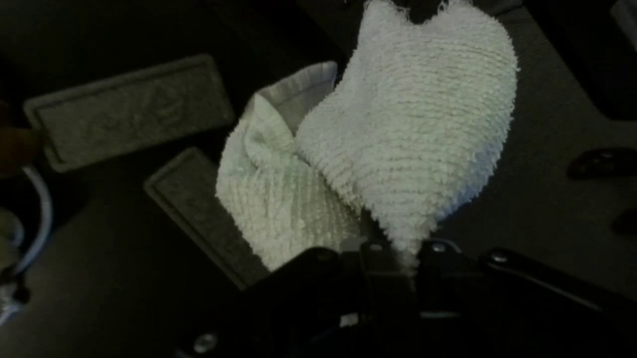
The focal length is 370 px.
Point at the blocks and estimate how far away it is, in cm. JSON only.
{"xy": [132, 114], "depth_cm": 26.8}
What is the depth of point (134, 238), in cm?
29.2
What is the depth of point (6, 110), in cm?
24.5
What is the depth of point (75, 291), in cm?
28.9
